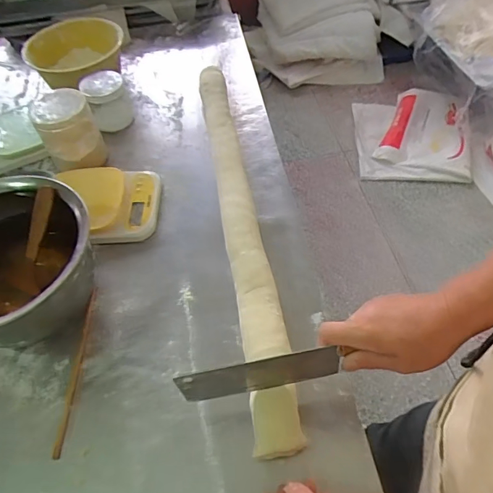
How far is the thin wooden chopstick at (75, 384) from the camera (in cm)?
58.7
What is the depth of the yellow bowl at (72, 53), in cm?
94.0
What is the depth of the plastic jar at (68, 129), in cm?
79.5
